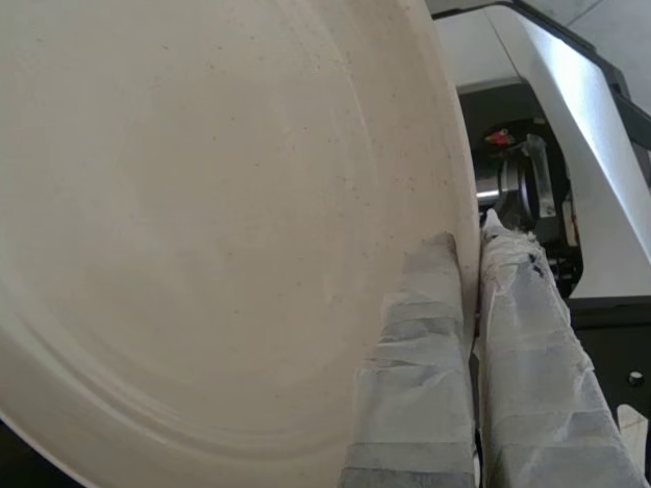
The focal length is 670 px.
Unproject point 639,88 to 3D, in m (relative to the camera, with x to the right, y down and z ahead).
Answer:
(0.481, -0.239, 0.977)

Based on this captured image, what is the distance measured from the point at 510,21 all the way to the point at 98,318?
27.20 inches

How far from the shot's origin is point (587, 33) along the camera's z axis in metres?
0.988

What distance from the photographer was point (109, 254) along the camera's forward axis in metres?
0.233

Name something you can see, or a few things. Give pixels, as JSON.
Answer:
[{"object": "cream plate", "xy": [141, 201]}]

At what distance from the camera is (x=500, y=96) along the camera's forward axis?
0.837 meters

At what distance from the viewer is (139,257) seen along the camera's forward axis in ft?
0.763

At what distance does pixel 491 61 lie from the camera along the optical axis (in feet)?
2.692

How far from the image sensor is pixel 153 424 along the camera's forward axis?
0.229 m

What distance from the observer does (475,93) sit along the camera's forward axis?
2.761 feet

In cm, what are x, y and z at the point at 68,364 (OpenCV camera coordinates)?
(-8.5, 4.1, 23.6)

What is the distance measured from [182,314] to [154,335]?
12mm

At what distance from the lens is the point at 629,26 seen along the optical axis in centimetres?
95.5

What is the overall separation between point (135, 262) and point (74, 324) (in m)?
0.030
